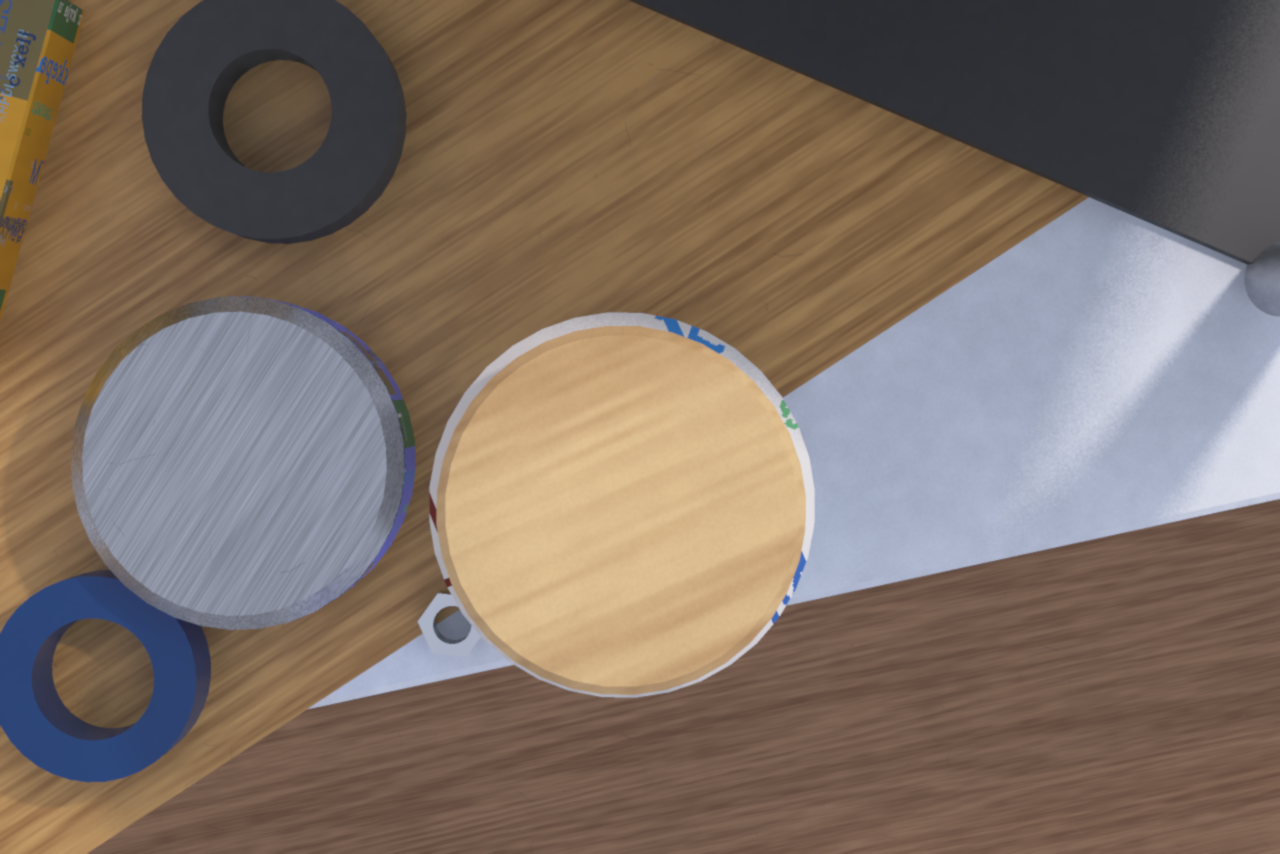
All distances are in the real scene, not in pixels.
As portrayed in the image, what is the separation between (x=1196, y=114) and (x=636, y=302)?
0.157 m

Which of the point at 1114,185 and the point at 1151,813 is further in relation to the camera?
the point at 1151,813

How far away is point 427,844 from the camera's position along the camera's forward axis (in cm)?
120.0

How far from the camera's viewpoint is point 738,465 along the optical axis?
1.390 feet

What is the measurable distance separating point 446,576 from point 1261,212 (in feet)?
0.817

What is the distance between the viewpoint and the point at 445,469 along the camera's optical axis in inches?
16.72

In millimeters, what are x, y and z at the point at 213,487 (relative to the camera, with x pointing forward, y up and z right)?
(521, -15, -108)

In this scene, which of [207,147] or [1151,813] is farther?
[1151,813]

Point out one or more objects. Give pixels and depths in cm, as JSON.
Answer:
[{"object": "jar", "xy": [621, 505], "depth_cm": 42.4}, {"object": "can", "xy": [242, 462], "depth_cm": 52.1}]

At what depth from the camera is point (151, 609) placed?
0.538m

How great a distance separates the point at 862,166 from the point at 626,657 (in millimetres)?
186

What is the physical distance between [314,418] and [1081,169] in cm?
21.2

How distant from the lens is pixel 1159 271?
0.555 m

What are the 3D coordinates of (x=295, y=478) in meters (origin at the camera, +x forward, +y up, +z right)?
(0.521, -0.013, -0.087)

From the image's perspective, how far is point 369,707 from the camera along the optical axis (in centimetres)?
119.8

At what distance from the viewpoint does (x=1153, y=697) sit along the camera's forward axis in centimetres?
119.9

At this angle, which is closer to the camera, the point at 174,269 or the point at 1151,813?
the point at 174,269

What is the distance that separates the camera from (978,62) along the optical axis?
54.8cm
